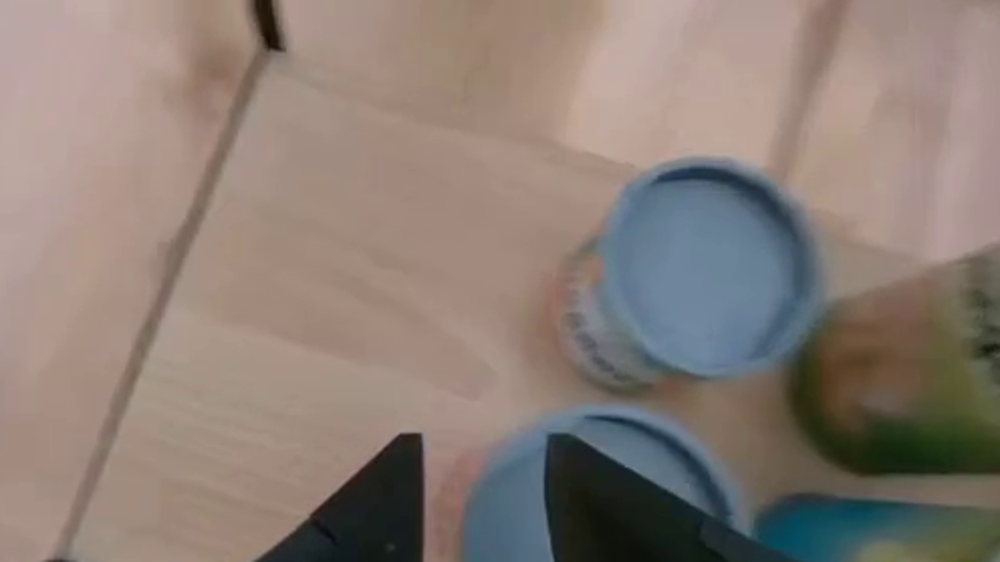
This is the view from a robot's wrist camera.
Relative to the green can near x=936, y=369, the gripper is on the left.
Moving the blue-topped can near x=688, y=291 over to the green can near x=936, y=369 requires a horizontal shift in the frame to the right.
